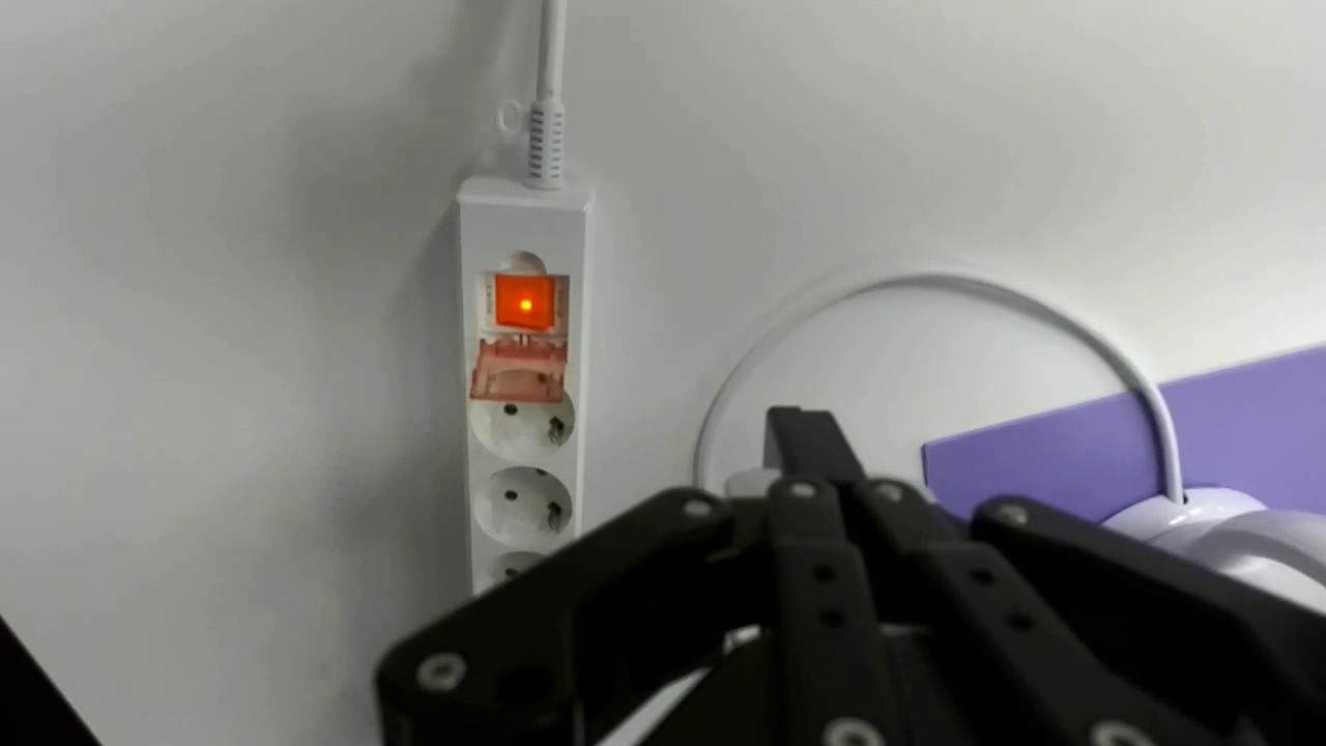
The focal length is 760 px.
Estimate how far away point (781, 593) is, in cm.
9.4
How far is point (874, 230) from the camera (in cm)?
32.1
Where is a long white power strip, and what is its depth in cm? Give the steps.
Pixel: (526, 226)
Opposite edges: (465, 384), (586, 384)
Size in pixels = 586 − 465 = 121 px
Physical size ≈ 4.6 cm
Distance from the camera = focal length × physical size ÷ size in pixels = 760 × 4.6 ÷ 121 = 28.9 cm
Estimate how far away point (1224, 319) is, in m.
0.350
